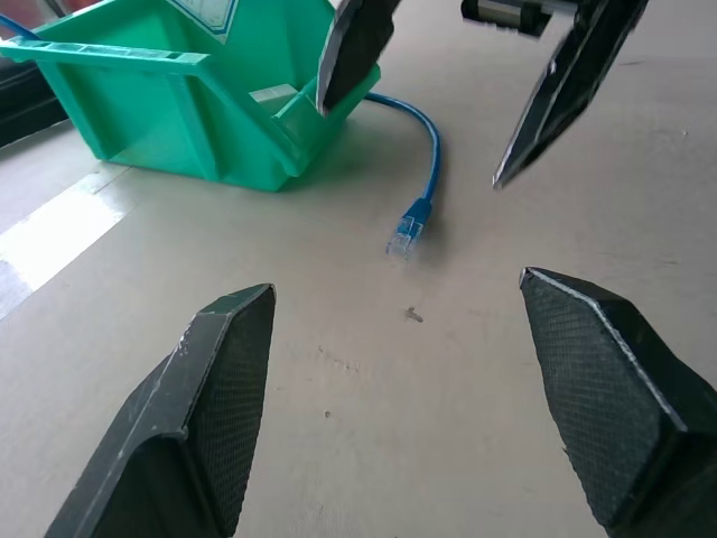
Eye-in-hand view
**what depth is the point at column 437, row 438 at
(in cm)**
14.4

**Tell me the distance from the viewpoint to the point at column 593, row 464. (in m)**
0.073

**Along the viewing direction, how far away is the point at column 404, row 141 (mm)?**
280

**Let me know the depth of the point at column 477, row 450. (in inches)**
5.5

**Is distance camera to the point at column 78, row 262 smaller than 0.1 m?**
no

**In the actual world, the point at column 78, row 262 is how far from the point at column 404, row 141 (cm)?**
20.2

